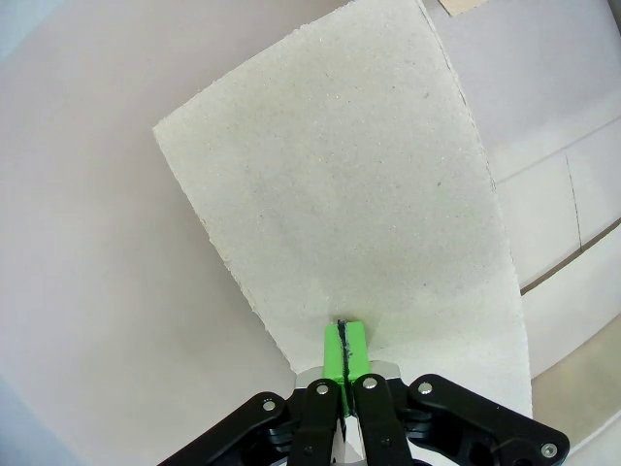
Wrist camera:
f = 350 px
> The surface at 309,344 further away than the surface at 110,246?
no
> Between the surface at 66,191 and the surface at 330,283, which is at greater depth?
The surface at 66,191 is deeper.
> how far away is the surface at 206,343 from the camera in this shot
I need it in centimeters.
The surface at 206,343 sits about 25.3 centimeters away.
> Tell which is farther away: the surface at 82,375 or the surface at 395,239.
The surface at 82,375 lies farther out.
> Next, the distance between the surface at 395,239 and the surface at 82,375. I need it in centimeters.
roughly 31.0 centimeters
